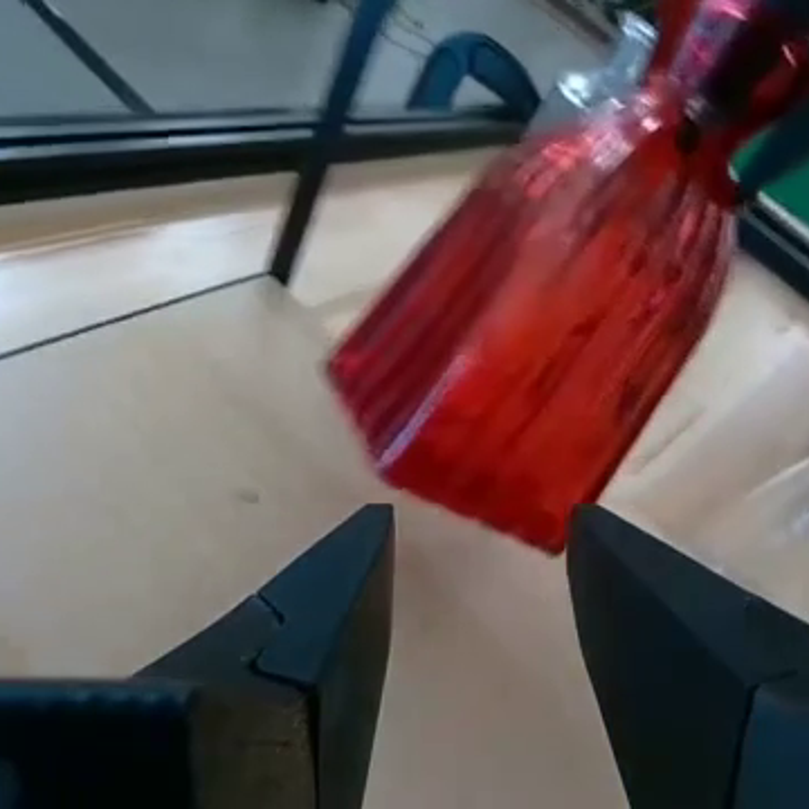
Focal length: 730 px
**Please state the horizontal and vertical adjustment that aligns the gripper's axis with the red vase at pixel column 506, row 362. Reply in plain English.**
Aligning the claw with the red vase at pixel column 506, row 362 in the gripper frame takes 0.2 inches right and 0.6 inches up.

**How far ahead of the fingertips is the red vase at pixel column 506, row 362, measured along the gripper's pointing direction? Reply in plain English.**
Along the gripper's pointing direction, the red vase at pixel column 506, row 362 lies ahead of the fingertips by 1.6 inches.

